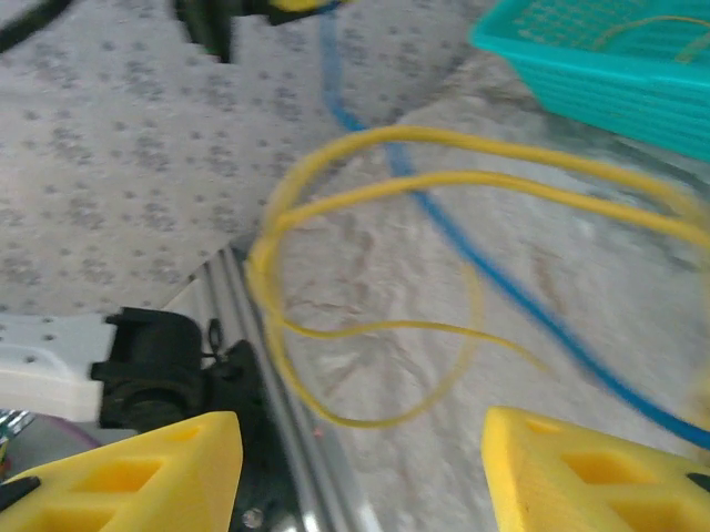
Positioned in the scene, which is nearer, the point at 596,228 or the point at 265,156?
the point at 596,228

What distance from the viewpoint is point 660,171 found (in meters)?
0.325

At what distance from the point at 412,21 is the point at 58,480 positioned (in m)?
0.645

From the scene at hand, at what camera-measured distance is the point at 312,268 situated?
49.4 cm

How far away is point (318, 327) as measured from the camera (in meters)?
0.431

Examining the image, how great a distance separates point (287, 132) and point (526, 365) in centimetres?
44.6

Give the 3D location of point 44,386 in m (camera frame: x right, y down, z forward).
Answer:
(-0.201, 0.077, 0.277)

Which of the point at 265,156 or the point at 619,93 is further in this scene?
the point at 265,156

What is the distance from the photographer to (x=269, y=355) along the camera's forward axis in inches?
17.83

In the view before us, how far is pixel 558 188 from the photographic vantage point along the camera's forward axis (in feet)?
1.203

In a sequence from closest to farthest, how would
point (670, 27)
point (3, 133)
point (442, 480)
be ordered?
point (442, 480), point (670, 27), point (3, 133)

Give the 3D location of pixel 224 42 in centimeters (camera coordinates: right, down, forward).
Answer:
(-5.8, -9.9, 19.0)

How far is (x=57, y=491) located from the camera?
6.1 centimetres

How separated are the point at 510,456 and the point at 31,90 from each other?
589mm

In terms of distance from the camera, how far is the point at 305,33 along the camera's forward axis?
21.28 inches

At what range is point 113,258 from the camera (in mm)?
593

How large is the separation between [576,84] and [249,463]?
40.7 cm
